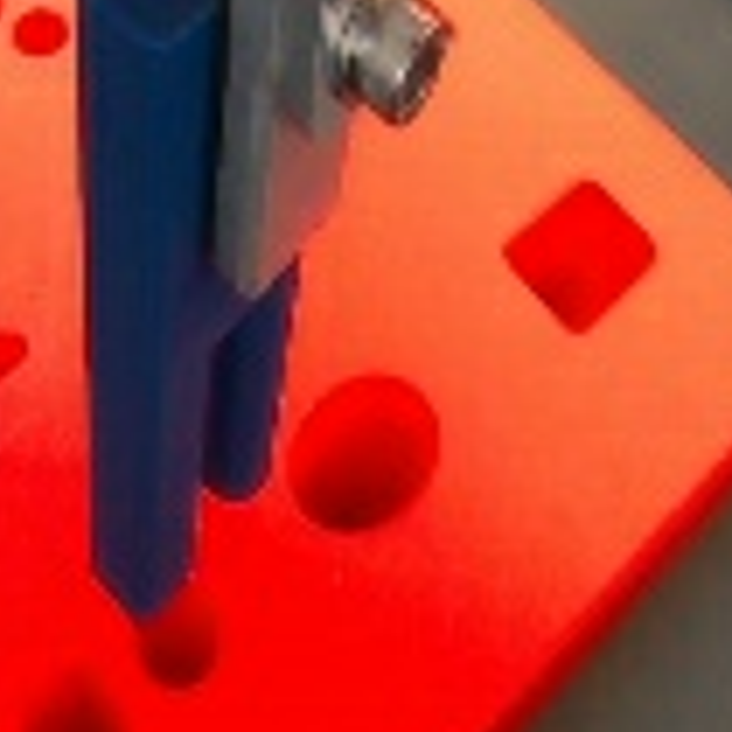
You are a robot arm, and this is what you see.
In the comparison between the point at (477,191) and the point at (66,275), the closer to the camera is the point at (66,275).
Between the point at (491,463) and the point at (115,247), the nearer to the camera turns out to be the point at (115,247).
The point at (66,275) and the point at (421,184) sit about 9 centimeters from each other.
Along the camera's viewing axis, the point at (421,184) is 28 centimeters out.
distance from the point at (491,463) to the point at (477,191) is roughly 6 centimeters
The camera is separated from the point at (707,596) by 30 centimeters.
